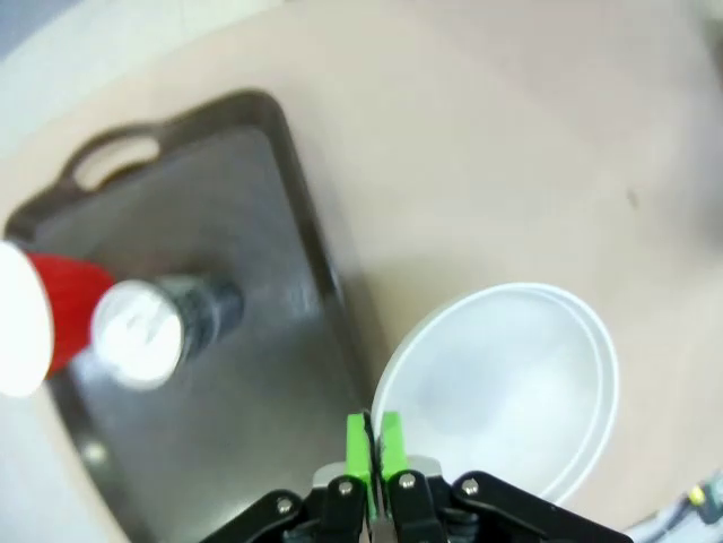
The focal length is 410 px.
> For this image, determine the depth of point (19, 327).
18.9 centimeters.
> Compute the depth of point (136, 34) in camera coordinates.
27.4 centimeters.
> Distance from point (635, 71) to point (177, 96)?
39.2 centimeters.
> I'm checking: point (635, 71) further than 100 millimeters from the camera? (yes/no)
Yes.
